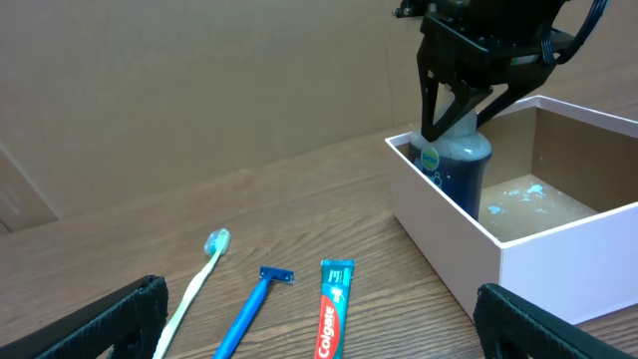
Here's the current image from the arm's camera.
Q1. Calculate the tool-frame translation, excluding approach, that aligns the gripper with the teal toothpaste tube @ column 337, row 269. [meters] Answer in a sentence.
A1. To center the teal toothpaste tube @ column 337, row 269 on the tool axis, the gripper moves 0.018 m to the right and 0.156 m down.

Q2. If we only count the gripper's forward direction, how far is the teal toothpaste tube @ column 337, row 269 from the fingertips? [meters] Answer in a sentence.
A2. Along the tool axis, the teal toothpaste tube @ column 337, row 269 sits beyond the tool tip by 0.187 m.

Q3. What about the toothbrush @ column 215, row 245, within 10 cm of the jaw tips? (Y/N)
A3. N.

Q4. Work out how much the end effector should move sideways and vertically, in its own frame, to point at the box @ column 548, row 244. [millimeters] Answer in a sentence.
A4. The sideways and vertical offset from the gripper's axis to the box @ column 548, row 244 is 137 mm to the right and 46 mm down.

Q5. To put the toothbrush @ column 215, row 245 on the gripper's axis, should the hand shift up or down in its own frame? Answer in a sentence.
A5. In the gripper frame, the vertical direction toward the toothbrush @ column 215, row 245 is down.

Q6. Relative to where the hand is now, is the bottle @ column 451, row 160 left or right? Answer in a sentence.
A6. From the hand's current position, the bottle @ column 451, row 160 is to the right.

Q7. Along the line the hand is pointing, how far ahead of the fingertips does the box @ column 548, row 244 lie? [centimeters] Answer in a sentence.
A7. Along where the gripper points, the separation between its tips and the box @ column 548, row 244 is 8.4 cm.

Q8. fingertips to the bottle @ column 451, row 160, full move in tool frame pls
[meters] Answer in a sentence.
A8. Using the gripper's own axes, the move from the fingertips to the bottle @ column 451, row 160 is 0.113 m to the right, 0.034 m down and 0.187 m forward.

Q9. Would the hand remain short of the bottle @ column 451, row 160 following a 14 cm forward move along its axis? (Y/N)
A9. Y.

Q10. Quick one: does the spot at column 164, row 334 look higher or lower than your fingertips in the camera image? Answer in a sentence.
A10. In the camera image, the spot at column 164, row 334 appears lower than the fingertips.

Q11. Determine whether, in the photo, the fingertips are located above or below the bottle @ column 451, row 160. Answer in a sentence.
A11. In the photo, the fingertips are below the bottle @ column 451, row 160.

